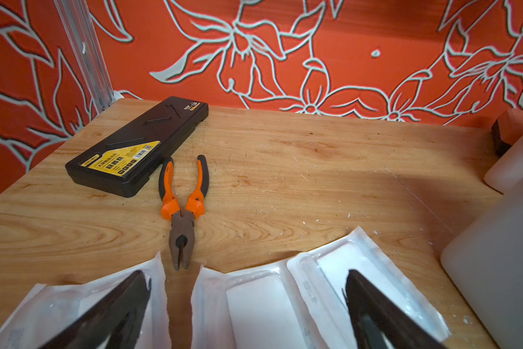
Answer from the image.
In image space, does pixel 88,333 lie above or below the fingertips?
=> Pixel 88,333 appears below the fingertips in the frame.
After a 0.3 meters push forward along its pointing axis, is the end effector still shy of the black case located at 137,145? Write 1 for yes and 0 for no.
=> 0
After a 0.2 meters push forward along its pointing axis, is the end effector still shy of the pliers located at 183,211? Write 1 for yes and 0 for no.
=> 0
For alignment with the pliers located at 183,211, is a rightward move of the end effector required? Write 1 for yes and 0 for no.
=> 0
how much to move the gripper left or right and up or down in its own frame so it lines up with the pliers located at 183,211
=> The sideways and vertical offset from the gripper's axis to the pliers located at 183,211 is 0.075 meters to the left and 0.057 meters down.
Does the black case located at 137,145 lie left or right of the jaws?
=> Measured against the claw, the black case located at 137,145 lies left.
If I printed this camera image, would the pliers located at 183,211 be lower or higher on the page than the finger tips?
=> The pliers located at 183,211 is higher in the camera image.
